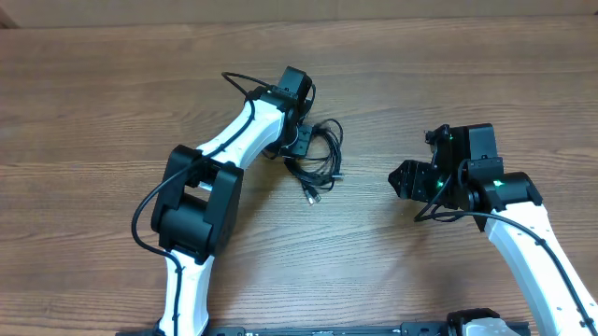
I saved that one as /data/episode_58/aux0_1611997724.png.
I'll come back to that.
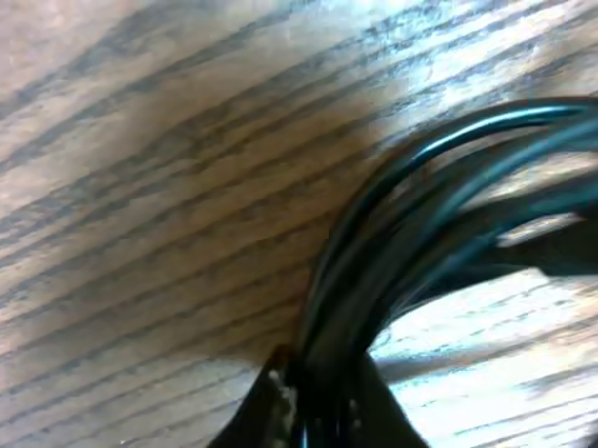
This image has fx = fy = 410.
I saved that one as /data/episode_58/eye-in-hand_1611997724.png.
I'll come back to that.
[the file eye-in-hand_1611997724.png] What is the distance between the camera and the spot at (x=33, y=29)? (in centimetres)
about 8.1 centimeters
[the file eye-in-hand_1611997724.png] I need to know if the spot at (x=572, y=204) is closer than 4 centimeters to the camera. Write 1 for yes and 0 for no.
0
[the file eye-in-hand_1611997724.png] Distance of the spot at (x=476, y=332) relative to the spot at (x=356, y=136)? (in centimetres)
about 5.7 centimeters
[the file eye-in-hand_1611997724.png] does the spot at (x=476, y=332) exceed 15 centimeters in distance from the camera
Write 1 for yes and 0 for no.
0
